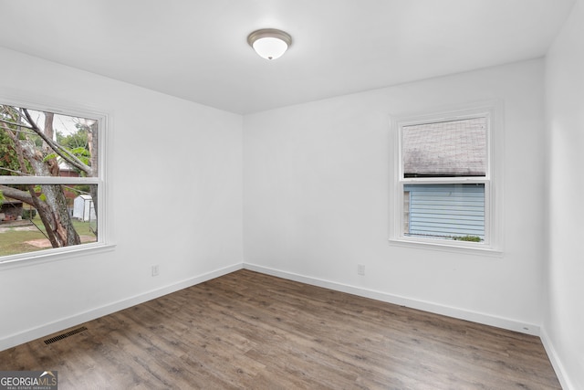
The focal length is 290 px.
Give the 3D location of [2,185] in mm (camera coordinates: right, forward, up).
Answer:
(-2545, 2553, 80)

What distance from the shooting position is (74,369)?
2.19 meters

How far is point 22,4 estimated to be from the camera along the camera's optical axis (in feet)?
6.12

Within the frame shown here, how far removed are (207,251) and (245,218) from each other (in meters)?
0.83

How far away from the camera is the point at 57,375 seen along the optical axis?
2.12 metres

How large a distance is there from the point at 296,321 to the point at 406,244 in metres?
1.50

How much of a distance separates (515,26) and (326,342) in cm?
290

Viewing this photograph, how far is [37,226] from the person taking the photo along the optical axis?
108 inches

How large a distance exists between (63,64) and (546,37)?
4.20m

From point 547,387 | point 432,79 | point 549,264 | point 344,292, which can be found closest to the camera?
point 547,387

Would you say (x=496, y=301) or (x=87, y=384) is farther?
(x=496, y=301)

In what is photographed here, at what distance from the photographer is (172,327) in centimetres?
284

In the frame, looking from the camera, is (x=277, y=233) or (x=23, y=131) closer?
(x=23, y=131)

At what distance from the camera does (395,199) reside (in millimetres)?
3393

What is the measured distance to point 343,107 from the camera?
373 cm

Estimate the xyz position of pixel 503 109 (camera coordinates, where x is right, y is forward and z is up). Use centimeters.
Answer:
(201, 277, 82)

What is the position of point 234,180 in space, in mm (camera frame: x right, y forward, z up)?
(-929, 4660, 234)

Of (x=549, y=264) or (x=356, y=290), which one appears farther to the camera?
(x=356, y=290)

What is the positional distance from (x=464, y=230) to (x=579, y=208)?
52.1 inches

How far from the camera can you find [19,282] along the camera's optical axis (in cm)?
255

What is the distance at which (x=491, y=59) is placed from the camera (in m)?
2.67

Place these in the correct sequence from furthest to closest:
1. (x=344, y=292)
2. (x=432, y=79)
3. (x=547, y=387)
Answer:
(x=344, y=292), (x=432, y=79), (x=547, y=387)

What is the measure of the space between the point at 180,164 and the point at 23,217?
1.66m
